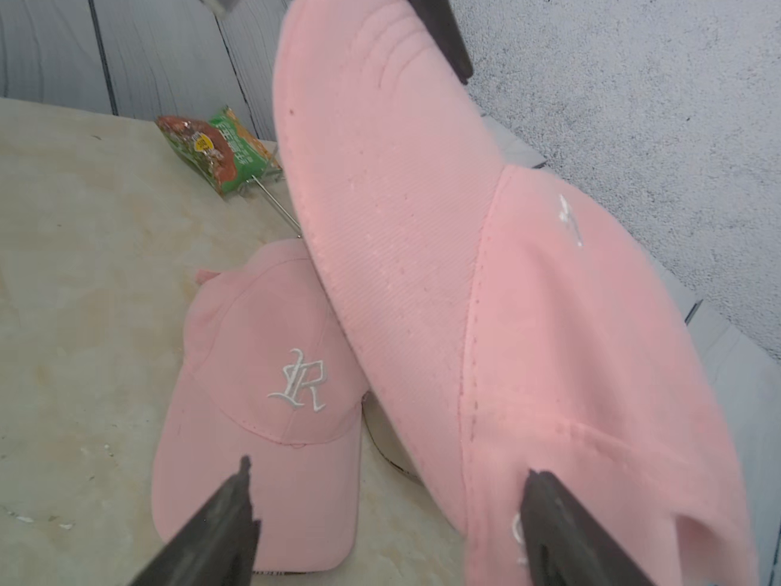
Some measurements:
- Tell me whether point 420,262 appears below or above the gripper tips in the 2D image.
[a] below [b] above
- b
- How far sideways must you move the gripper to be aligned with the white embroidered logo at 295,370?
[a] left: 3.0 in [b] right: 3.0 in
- a
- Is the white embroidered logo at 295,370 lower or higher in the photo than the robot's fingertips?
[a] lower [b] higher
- b
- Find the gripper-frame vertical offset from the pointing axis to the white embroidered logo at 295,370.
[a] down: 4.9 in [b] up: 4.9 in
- a
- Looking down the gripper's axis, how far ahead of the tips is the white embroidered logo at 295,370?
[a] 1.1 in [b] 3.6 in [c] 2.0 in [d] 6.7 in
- d
